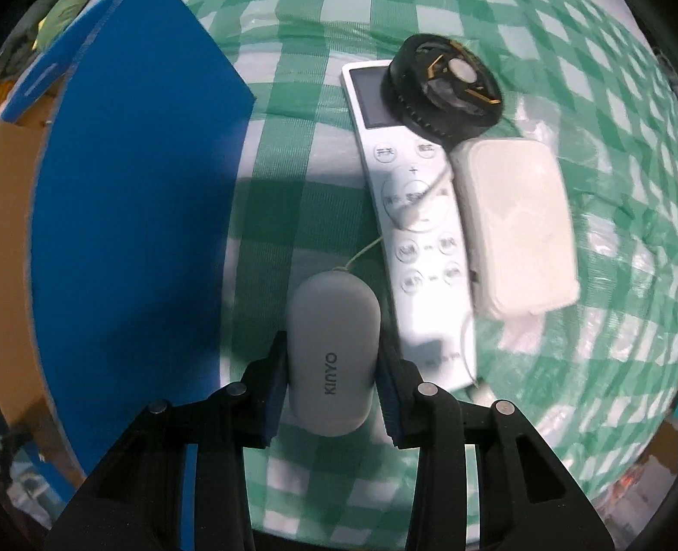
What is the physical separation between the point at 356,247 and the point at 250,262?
2.19 inches

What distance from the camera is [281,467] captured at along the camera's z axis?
145 millimetres

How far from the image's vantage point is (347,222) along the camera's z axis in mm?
128

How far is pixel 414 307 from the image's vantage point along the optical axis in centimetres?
12.2

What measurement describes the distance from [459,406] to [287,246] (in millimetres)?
105

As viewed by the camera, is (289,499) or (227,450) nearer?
(227,450)

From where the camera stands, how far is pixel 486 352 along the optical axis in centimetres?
12.5

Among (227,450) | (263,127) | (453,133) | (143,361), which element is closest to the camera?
(227,450)

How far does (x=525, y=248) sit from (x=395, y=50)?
0.128m

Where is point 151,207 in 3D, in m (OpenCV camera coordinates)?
(-0.063, -0.023, 0.073)

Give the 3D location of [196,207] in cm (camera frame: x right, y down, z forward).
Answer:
(-6.1, -2.9, 10.1)

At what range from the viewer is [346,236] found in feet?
0.423

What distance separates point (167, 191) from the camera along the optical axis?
0.259 feet

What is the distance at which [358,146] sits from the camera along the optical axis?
0.407 ft

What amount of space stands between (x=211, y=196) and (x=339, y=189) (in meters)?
0.062

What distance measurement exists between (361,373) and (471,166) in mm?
101

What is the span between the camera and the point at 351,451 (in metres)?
0.137

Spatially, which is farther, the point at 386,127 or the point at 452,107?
the point at 386,127

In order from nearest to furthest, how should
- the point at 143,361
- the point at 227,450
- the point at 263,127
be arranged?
the point at 227,450 → the point at 143,361 → the point at 263,127

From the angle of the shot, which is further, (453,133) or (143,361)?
(453,133)

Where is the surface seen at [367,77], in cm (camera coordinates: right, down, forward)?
(1.6, -10.3, 11.1)

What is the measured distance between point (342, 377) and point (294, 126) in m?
0.126

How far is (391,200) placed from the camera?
0.382 ft
